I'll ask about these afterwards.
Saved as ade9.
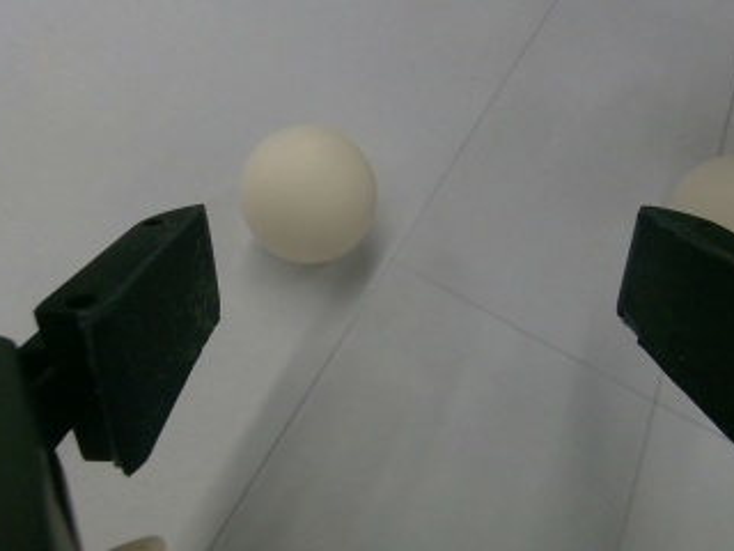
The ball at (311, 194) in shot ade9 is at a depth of 13.1 centimeters.
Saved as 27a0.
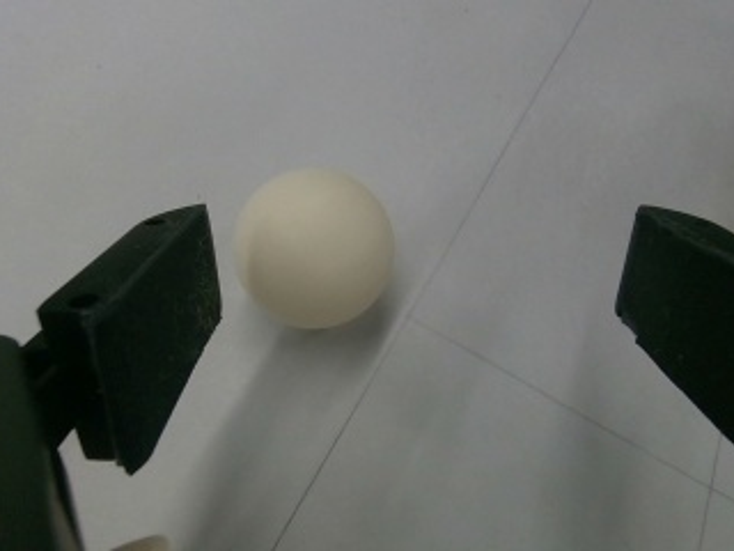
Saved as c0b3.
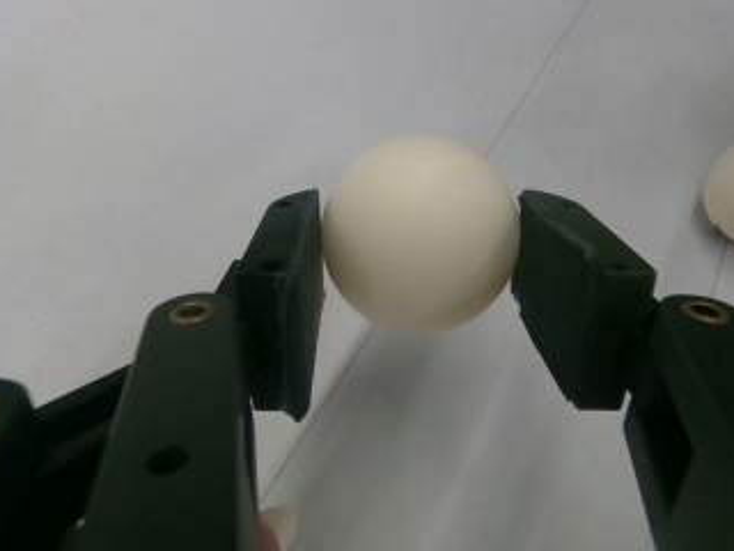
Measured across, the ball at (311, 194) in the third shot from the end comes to 3.7 centimeters.
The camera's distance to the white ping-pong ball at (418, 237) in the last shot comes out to 7.7 centimeters.
